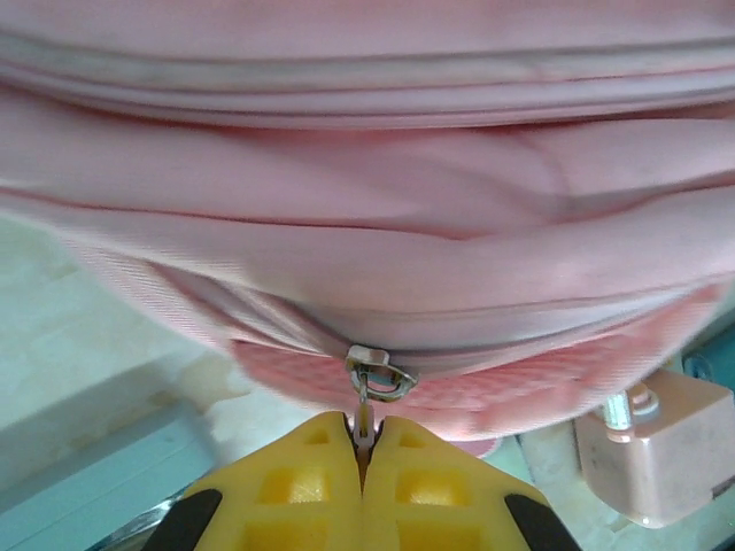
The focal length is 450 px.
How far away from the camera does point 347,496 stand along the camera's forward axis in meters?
0.063

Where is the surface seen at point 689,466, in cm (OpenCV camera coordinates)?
(18.3, 10.4, 24.8)

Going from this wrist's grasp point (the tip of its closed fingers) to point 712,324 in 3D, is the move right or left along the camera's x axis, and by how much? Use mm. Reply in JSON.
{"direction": "right", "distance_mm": 255}

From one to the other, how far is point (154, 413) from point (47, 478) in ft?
0.148

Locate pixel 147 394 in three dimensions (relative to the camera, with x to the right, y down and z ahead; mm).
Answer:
(-97, 53, 205)

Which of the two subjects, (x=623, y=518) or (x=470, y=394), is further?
(x=623, y=518)

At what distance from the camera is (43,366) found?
191 millimetres

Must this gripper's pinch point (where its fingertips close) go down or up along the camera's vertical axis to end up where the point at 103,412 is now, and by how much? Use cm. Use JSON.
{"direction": "down", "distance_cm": 2.5}

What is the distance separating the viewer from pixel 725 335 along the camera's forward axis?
12.61 inches

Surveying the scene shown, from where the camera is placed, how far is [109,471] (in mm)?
173

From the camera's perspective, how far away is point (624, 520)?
0.314 metres

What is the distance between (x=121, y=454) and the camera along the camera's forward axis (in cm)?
17.4

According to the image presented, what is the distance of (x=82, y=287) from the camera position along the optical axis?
0.193 metres

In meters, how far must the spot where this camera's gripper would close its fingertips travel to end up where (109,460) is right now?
0.131

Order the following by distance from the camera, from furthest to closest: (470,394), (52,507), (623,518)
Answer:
(623,518) → (52,507) → (470,394)

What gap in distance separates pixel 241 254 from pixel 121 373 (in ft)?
0.478

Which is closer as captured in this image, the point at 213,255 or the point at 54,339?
the point at 213,255

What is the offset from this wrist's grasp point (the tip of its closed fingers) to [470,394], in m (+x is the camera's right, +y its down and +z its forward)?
(0.028, -0.005, 0.022)

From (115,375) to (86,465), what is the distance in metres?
0.040

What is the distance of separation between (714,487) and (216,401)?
0.281 m

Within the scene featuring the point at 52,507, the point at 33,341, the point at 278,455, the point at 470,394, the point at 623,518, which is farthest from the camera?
the point at 623,518

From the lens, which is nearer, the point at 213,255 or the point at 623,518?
the point at 213,255

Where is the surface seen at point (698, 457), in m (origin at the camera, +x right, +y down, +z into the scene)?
(0.190, 0.100, 0.250)

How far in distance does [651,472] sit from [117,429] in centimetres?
27.3

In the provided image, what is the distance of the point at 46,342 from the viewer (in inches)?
7.49

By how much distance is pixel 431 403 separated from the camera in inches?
4.64

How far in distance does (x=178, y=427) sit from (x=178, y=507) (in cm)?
13.4
